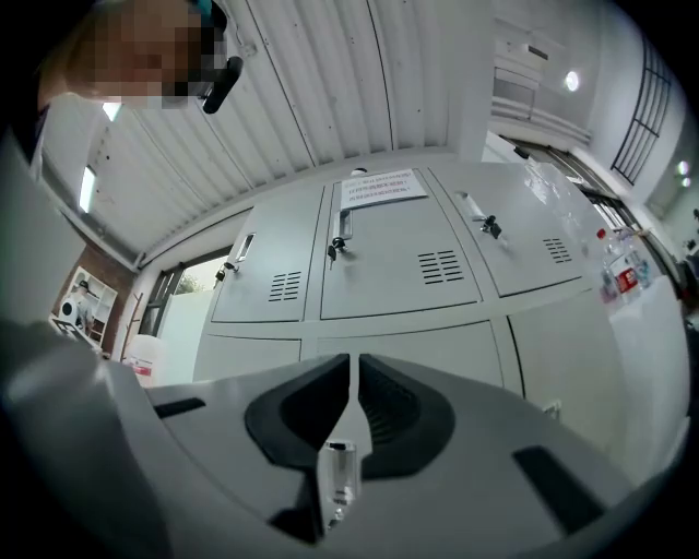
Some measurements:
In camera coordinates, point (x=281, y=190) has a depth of 137 centimetres.
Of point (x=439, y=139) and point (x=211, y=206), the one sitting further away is point (x=211, y=206).
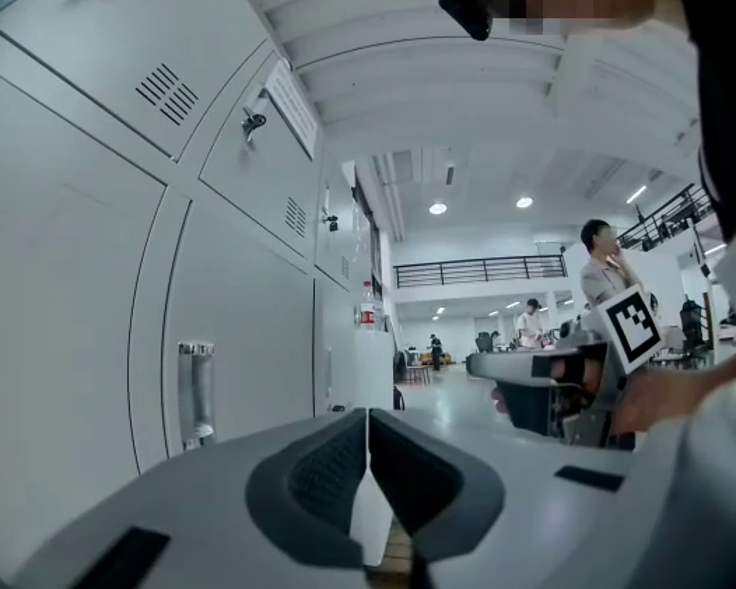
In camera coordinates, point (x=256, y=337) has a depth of 26 centimetres.
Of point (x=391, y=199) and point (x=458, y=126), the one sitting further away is point (x=391, y=199).
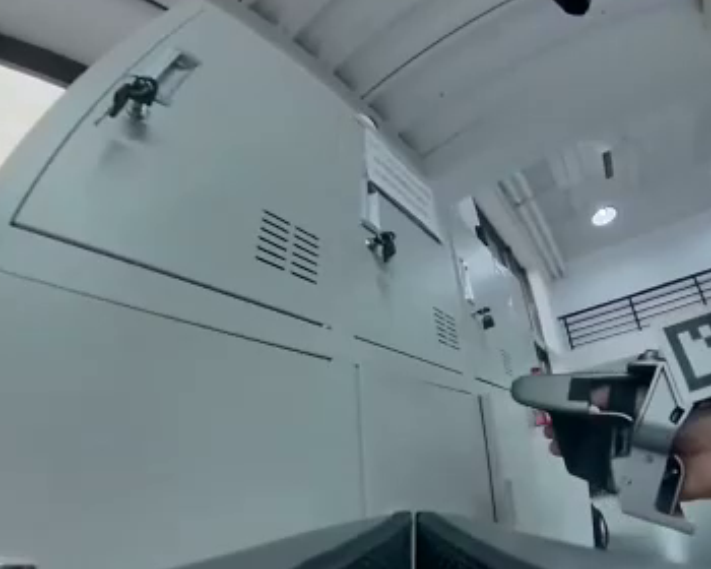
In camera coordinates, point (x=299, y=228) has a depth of 32 centimetres.
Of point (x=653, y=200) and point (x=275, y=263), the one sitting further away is point (x=653, y=200).
